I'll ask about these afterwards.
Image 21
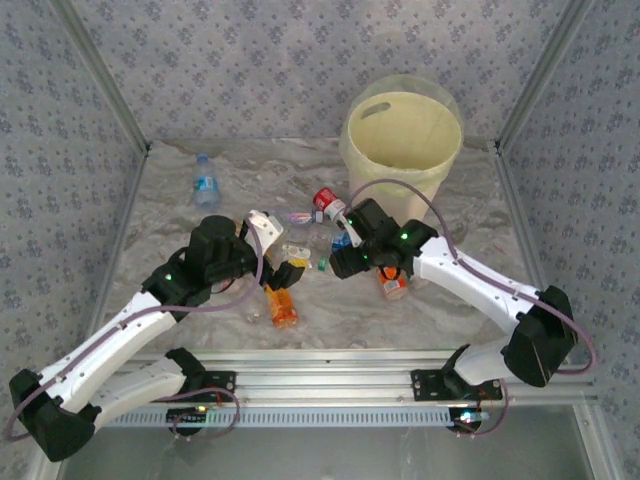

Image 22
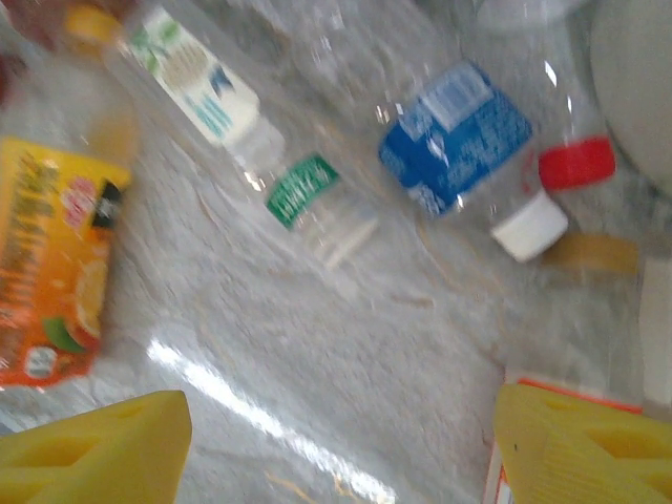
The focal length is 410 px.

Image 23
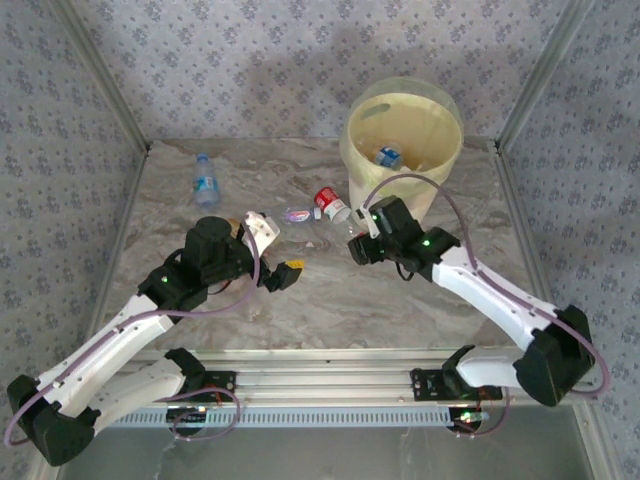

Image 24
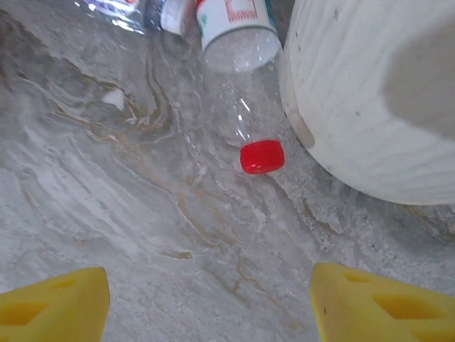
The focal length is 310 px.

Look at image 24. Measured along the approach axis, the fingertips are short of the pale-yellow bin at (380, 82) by eight centimetres.
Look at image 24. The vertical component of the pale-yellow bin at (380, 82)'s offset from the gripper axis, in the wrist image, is four centimetres up.
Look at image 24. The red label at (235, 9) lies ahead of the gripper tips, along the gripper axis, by nineteen centimetres.
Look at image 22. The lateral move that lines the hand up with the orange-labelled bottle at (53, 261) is fifteen centimetres to the left.
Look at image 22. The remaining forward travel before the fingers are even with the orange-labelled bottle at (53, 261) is twelve centimetres.
